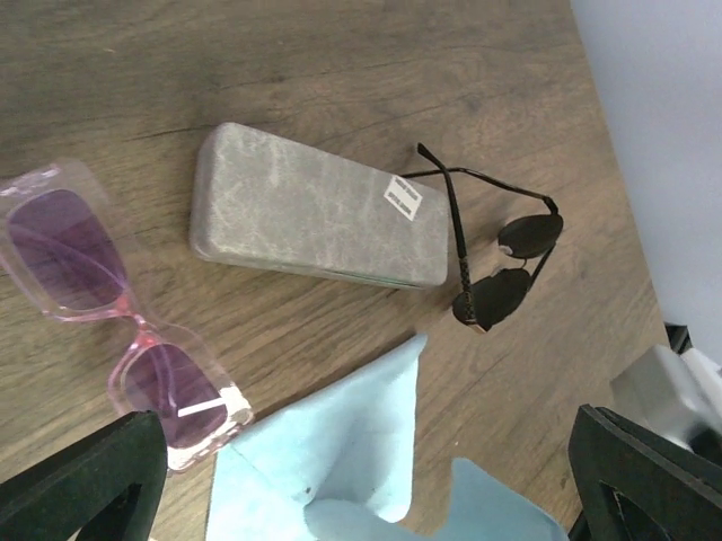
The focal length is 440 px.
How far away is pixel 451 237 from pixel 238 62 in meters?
0.198

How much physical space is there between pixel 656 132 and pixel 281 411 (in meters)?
0.573

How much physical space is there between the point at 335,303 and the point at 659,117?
50.8cm

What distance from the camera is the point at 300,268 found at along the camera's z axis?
0.243 metres

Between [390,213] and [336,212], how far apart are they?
0.131 feet

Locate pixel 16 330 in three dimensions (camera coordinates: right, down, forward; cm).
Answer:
(-14.7, 2.4, 18.4)

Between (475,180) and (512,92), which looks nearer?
(475,180)

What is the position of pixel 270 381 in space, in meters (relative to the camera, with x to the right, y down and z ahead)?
(-0.054, 0.061, 0.251)

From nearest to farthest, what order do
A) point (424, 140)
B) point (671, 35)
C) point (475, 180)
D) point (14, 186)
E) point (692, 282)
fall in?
1. point (14, 186)
2. point (424, 140)
3. point (475, 180)
4. point (671, 35)
5. point (692, 282)

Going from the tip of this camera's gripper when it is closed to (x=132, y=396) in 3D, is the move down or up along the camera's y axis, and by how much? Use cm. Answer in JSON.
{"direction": "down", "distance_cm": 2.3}

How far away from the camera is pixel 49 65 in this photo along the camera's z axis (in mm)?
200

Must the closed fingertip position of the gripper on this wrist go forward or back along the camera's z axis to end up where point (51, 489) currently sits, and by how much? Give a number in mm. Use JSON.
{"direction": "back", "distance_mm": 32}

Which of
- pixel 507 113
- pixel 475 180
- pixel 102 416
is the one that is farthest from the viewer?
pixel 507 113

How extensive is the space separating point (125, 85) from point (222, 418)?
17.2 cm

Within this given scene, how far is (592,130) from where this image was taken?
52.4 cm

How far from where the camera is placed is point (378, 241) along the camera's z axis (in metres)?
0.263

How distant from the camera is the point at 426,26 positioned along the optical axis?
0.360 m

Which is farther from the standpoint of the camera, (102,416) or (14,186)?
(102,416)

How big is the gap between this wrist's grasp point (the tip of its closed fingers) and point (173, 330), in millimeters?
132

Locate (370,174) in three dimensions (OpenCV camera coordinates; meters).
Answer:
(0.003, -0.060, 0.264)

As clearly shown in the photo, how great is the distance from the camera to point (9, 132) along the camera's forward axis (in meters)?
0.189

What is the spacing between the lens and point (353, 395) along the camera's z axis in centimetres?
28.0

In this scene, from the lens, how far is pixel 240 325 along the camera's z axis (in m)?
0.244

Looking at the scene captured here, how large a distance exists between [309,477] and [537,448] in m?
0.240

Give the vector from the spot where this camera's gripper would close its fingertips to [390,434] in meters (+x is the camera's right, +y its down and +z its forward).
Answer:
(0.017, 0.074, 0.204)

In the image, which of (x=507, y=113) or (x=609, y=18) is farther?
(x=609, y=18)

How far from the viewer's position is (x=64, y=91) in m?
0.203
